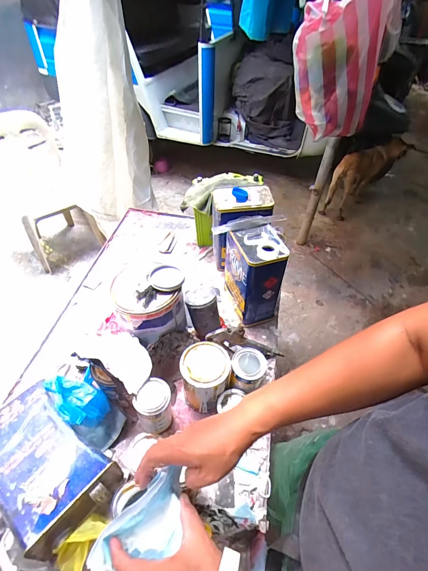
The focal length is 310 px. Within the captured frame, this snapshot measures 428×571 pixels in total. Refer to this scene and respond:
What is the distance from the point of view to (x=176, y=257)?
1.073 metres

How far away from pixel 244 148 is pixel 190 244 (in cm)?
178.5

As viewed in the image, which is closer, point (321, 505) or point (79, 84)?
point (321, 505)

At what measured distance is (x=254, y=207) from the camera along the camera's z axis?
2.827ft

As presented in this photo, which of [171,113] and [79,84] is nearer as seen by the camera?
[79,84]

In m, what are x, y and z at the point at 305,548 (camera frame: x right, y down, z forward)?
(0.101, 0.288, 0.338)

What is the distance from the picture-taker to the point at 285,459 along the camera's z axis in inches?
26.93

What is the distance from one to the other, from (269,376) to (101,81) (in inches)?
46.21

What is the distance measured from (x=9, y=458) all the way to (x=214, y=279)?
0.674m

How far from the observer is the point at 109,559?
0.353 metres

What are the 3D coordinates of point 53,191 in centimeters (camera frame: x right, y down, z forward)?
(-86.6, -50.8, 166.4)

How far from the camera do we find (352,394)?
37.5cm

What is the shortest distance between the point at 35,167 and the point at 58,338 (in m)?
1.404

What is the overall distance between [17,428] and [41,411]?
0.153ft

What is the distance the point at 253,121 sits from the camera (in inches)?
96.76

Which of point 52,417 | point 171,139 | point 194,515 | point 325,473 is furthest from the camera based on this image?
point 171,139

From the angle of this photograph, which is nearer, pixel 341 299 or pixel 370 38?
pixel 370 38

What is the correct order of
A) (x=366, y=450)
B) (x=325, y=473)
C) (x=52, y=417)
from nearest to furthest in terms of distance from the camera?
(x=366, y=450)
(x=325, y=473)
(x=52, y=417)

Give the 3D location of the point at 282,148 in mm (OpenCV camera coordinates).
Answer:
(569, -1133, 2555)

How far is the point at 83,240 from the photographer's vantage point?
7.244 ft

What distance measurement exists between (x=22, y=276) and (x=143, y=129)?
4.299 feet

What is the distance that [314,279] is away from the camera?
6.744ft

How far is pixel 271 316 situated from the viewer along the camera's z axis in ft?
2.912
